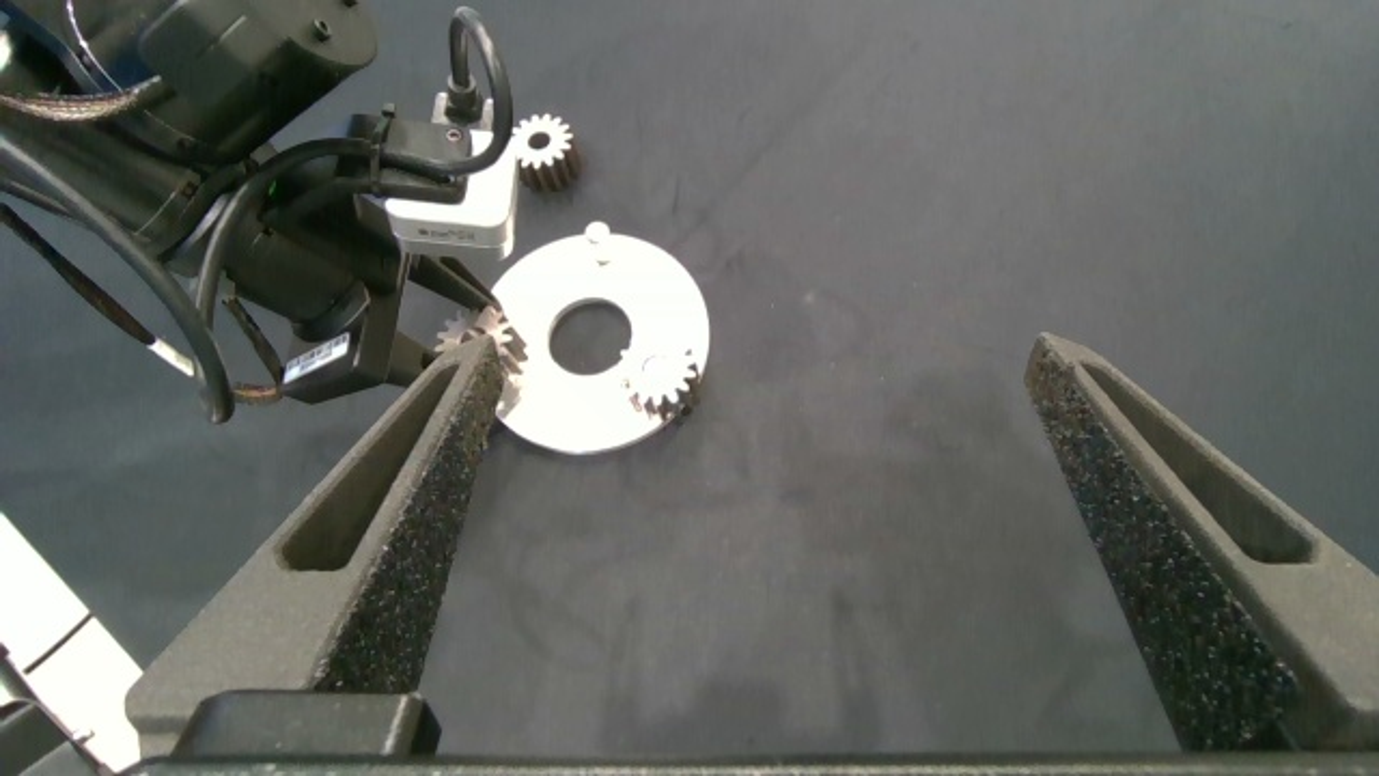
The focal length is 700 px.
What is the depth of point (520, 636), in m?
0.354
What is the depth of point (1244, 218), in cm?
41.7
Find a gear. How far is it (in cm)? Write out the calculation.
Location: (544, 139)
Opposite edges: (541, 115), (554, 189)
Span in pixels = √((554 − 541)² + (189 − 115)²) = 75 px
Actual span ≈ 5.0 cm
Distance from the camera = focal length × actual span ÷ span in pixels = 700 × 5.0 ÷ 75 = 46.7 cm
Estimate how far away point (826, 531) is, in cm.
36.4
